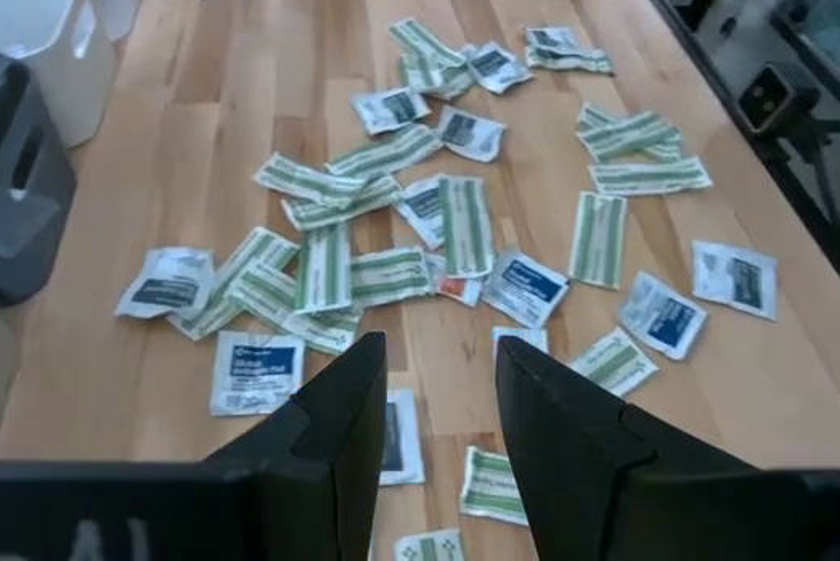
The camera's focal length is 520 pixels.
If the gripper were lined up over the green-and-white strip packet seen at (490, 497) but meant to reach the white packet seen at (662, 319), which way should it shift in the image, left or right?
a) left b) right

b

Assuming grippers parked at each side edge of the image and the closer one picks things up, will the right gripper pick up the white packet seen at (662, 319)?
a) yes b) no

a

